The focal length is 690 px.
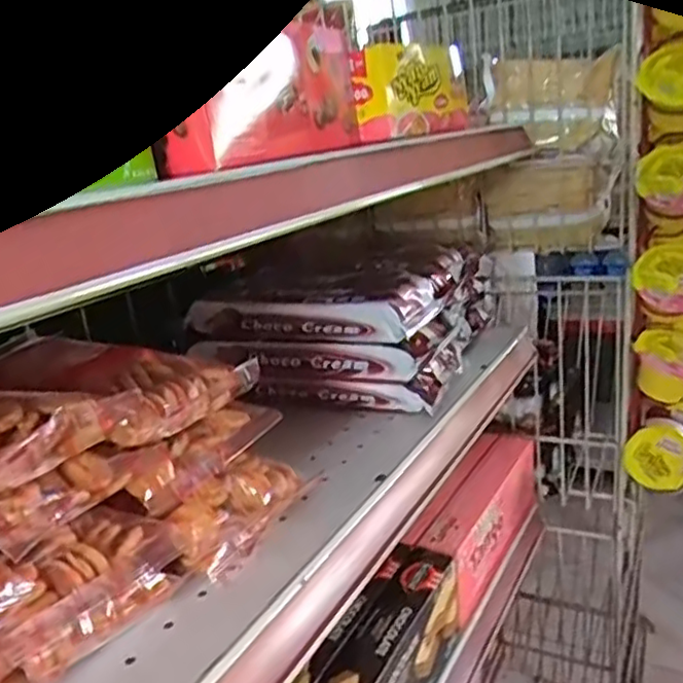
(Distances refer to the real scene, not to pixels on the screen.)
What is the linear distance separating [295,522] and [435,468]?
5.35 inches

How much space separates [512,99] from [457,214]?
133 millimetres

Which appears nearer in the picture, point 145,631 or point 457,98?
point 145,631

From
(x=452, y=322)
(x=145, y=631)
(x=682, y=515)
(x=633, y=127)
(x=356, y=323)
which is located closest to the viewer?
(x=145, y=631)

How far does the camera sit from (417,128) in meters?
0.579

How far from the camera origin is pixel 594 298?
0.708 metres

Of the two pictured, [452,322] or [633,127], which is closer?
[452,322]

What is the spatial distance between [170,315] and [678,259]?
50.3cm

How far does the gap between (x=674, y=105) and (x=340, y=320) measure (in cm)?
36.4

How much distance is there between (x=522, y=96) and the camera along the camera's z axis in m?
0.717

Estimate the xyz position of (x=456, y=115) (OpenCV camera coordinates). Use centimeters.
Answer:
(10.4, -20.5, 62.2)

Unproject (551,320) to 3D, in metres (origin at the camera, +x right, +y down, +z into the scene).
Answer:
(0.232, -0.023, 0.758)

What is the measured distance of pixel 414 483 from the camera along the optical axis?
0.482 m

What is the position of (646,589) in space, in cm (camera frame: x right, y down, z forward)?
(67.3, 54.8, 151.5)

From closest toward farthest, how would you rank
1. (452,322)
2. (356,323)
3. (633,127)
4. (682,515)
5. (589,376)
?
(356,323) < (452,322) < (633,127) < (589,376) < (682,515)

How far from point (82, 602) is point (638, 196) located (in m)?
0.593

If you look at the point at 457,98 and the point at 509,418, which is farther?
the point at 509,418

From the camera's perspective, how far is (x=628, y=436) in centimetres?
77.2

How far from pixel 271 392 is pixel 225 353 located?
0.166 feet

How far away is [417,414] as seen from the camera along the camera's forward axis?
1.707 feet

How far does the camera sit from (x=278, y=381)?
1.870 feet

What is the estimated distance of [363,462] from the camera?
466 millimetres

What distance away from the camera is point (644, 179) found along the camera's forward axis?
64.1 centimetres
